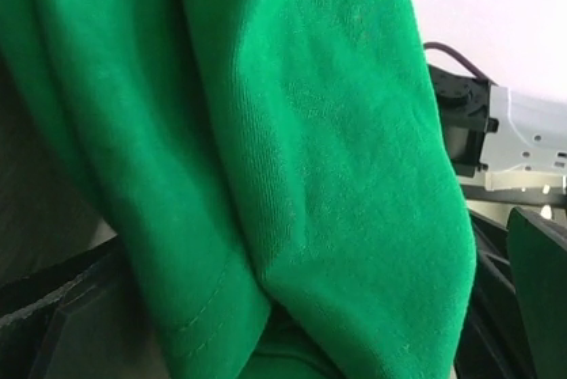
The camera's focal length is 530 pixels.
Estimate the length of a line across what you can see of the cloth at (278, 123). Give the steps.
Physical size ≈ 7.7 cm
Endpoints: (72, 174), (430, 86)
Size in pixels = sqrt((430 - 72)^2 + (174 - 86)^2) = 369 px
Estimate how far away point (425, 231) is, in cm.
11.7
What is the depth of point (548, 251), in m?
0.12
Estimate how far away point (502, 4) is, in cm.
71.8
